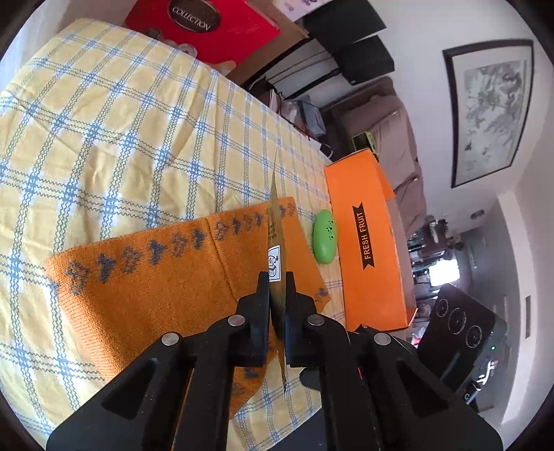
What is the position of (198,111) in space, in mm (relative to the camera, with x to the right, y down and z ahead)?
(-71, -103, 169)

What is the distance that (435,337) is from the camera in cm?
13.3

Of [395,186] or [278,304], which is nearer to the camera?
[278,304]

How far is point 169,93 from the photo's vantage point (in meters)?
0.146

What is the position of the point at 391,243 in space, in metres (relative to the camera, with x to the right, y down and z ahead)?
(0.160, 0.026, 0.262)

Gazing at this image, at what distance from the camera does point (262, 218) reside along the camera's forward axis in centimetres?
19.2

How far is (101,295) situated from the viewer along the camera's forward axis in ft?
0.227

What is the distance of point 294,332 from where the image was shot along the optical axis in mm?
75

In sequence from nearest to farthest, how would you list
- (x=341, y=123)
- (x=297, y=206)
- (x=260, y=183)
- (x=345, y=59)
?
(x=260, y=183), (x=297, y=206), (x=345, y=59), (x=341, y=123)

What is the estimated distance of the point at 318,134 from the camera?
34.12 inches

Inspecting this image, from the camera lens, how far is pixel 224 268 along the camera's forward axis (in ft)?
0.466

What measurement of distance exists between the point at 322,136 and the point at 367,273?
0.770 metres

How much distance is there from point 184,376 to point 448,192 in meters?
2.698

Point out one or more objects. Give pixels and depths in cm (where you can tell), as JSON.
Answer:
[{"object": "tan foil packet", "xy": [275, 239]}, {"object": "cloth", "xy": [155, 277], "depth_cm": 10.0}]

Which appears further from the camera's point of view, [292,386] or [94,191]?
[292,386]

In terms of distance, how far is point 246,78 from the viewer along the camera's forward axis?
1.672 ft

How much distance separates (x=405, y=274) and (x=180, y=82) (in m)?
0.564

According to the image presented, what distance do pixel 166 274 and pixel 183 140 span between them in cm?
10.5
